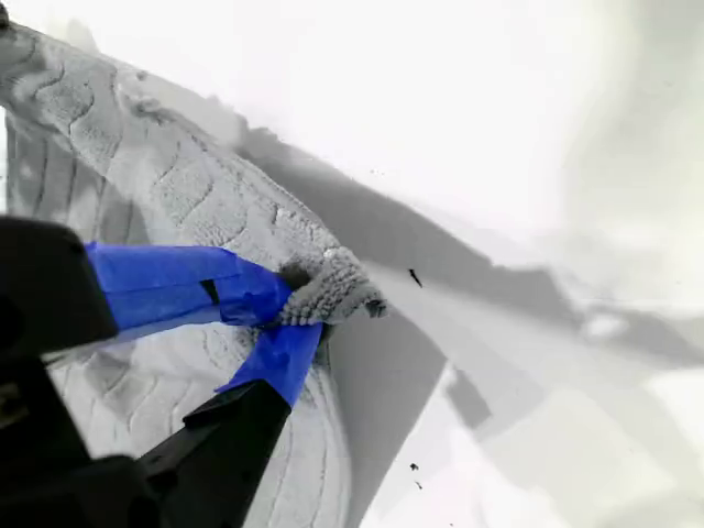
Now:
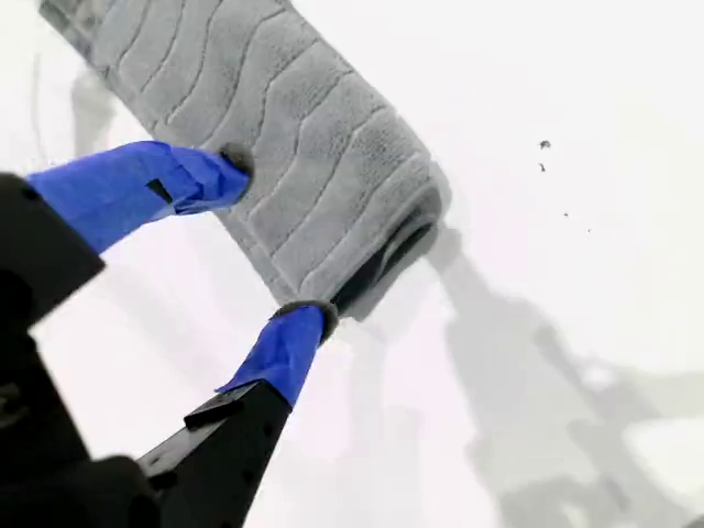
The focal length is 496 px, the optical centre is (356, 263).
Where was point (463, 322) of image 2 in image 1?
out of view
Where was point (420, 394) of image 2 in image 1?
out of view
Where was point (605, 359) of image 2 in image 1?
out of view
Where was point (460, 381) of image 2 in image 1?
out of view
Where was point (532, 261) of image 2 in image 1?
out of view
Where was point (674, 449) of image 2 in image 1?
out of view
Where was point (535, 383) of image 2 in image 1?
out of view
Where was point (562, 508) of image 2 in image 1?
out of view
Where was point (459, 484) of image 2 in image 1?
out of view
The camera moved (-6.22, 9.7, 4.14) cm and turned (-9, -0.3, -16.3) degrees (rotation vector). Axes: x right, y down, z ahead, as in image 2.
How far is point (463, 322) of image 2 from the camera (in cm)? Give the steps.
Match in image 1: out of view, so can't triangulate
Estimated depth ≈ 21.0 cm
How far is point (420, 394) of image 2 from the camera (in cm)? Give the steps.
Match in image 1: out of view, so can't triangulate
Estimated depth ≈ 22.1 cm
